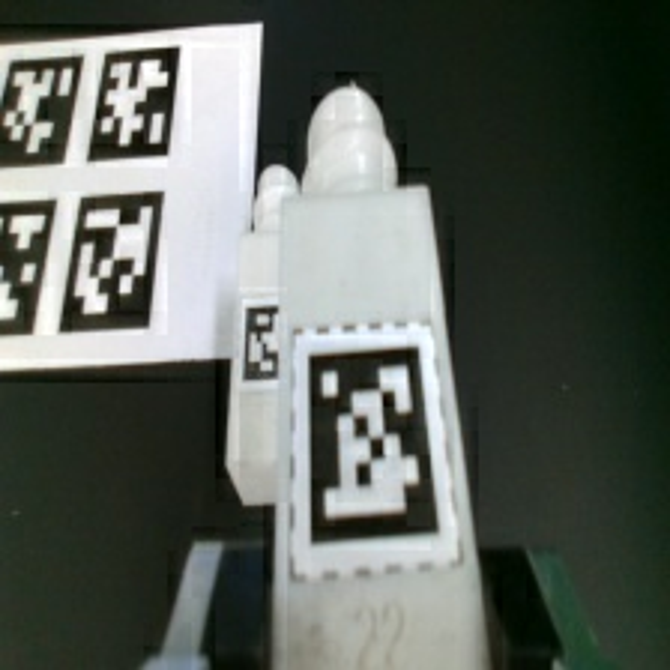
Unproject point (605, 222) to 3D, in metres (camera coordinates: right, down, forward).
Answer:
(0.131, -0.030, 0.235)

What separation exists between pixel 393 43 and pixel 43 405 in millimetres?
212

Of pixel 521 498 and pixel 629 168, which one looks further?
pixel 629 168

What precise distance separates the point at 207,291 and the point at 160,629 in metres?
0.090

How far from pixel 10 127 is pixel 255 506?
0.660 ft

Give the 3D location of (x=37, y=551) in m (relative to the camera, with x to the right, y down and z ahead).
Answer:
(-0.130, 0.054, 0.203)

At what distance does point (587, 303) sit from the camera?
0.732 ft

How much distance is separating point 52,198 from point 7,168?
1.31 inches

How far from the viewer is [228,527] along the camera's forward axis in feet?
0.662

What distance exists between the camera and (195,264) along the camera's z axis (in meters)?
0.240

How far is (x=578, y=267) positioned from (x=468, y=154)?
2.48 inches

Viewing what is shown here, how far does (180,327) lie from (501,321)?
6.03 inches

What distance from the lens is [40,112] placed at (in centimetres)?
27.5

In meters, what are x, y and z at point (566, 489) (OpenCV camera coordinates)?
(0.096, 0.038, 0.200)

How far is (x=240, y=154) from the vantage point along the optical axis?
25.8 cm

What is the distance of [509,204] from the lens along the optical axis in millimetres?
241

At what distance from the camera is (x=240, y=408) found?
0.605 ft

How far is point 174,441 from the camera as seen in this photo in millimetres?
214

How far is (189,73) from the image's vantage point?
27.7 cm

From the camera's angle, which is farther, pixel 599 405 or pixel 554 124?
pixel 554 124

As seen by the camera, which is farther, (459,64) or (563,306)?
(459,64)
